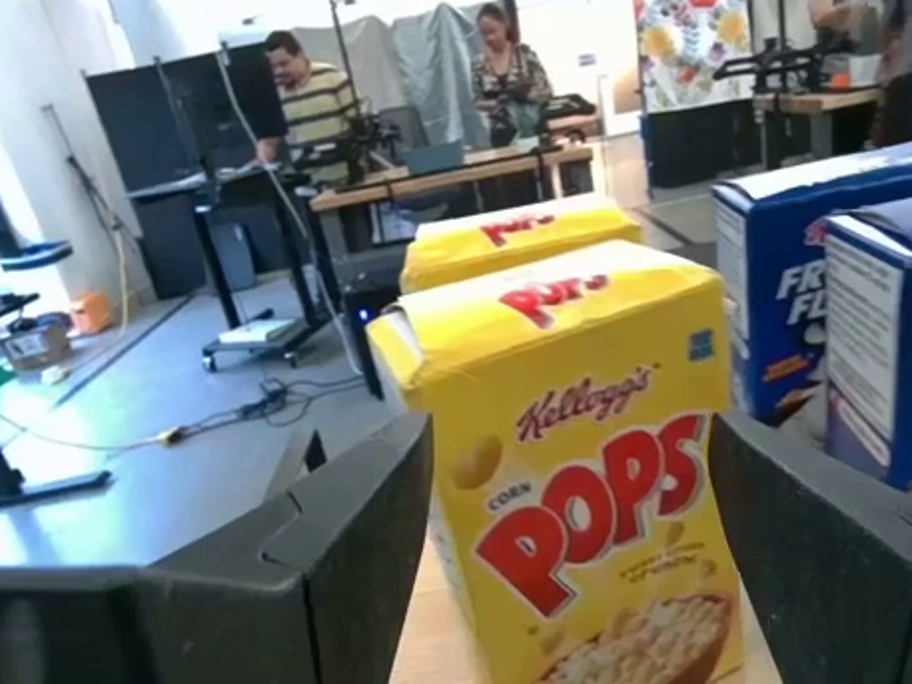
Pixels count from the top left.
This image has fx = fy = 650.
gripper needs to close in on the yellow cereal box at pixel x=469, y=246 — up or down in the frame?
Answer: up
From the camera's view, does the yellow cereal box at pixel x=469, y=246 sit left or right of the gripper?
Answer: left
